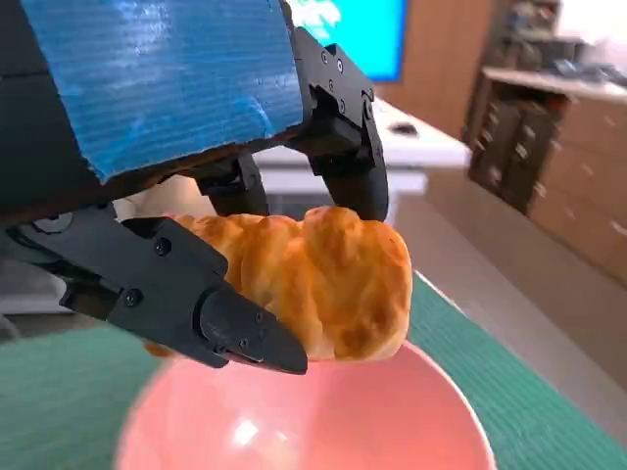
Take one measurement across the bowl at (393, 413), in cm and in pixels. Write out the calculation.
True size ≈ 20.5 cm
Edge pixels: (135, 406), (469, 406)
Size in pixels = 469 − 135 = 334 px
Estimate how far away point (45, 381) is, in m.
0.34
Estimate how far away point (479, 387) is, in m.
0.38
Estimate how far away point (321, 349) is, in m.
0.14
